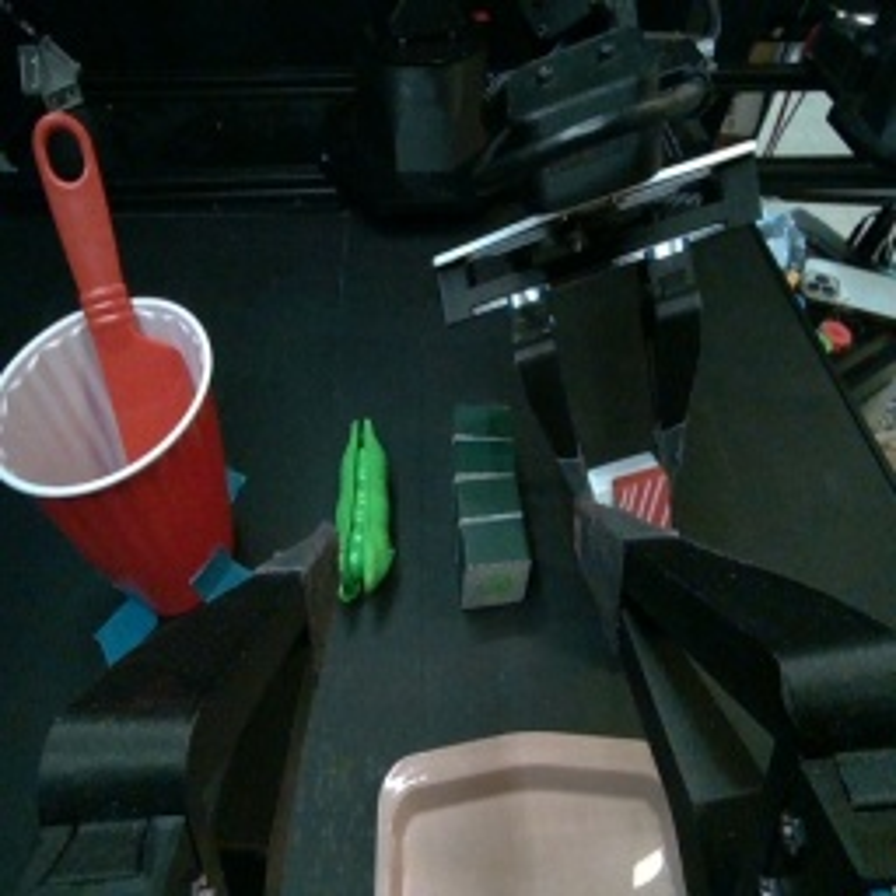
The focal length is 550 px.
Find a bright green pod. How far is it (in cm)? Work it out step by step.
Location: (365, 516)
Endpoints: (337, 511), (393, 511)
Apparent span = 393 - 337 = 56 px
Actual span: about 3.3 cm
Depth = focal length * actual span / apparent span = 550 * 3.3 / 56 = 32.4 cm
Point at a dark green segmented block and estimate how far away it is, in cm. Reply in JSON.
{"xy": [488, 516], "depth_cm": 31.2}
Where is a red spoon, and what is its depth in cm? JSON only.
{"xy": [82, 229], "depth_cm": 26.5}
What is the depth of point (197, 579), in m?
0.30
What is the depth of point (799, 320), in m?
0.45
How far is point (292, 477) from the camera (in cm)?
36.7
